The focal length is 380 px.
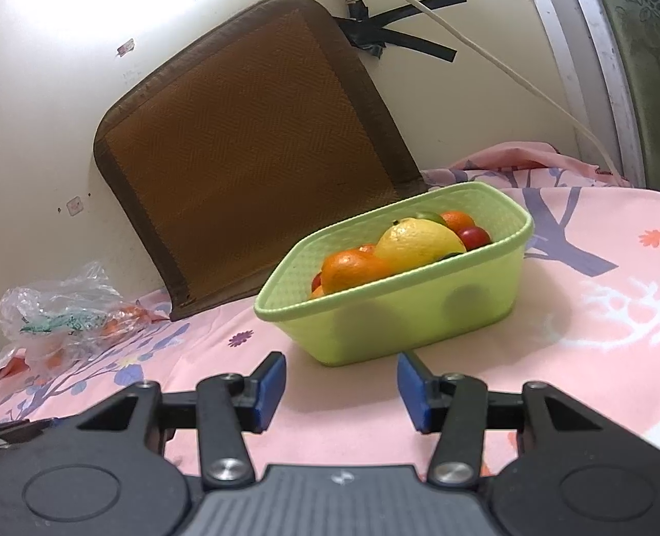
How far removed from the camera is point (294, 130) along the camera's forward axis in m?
0.456

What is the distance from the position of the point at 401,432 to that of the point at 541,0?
549 millimetres

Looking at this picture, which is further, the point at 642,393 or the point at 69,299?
the point at 69,299

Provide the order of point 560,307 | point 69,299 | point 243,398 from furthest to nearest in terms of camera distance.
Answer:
point 69,299
point 560,307
point 243,398

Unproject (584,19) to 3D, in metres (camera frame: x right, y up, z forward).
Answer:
(0.340, 0.337, 0.346)

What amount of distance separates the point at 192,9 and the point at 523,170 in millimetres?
495

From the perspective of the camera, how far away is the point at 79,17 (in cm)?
41.0

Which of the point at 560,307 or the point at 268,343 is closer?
the point at 560,307

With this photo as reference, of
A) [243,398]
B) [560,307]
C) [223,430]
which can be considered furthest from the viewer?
[560,307]

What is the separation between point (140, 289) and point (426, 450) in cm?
55.0

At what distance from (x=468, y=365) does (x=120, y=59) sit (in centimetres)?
58.2

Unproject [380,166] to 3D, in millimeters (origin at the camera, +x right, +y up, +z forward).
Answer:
(64, 128, 466)

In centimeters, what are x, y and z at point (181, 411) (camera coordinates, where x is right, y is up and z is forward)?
(-3.8, -3.7, 8.7)

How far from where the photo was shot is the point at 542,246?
0.260m

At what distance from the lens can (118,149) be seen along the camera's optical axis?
474mm

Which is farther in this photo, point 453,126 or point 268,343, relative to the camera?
point 453,126

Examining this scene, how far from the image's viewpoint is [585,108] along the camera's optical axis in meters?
0.402

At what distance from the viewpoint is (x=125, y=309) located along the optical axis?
0.514m

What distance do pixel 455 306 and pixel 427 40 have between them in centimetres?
39.3

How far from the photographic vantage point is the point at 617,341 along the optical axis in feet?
0.482

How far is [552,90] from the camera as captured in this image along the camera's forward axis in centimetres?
43.2

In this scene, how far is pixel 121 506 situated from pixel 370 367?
0.189 m

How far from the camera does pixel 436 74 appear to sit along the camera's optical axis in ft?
1.444
